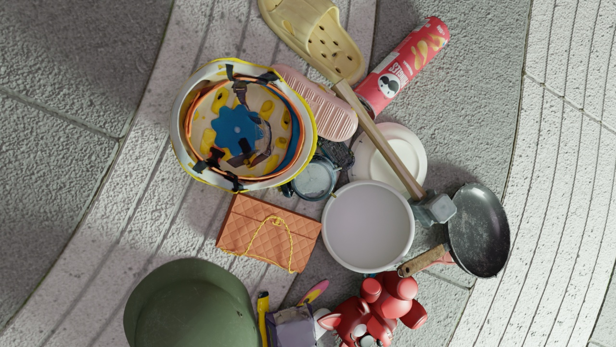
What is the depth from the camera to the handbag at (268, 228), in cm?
82.3
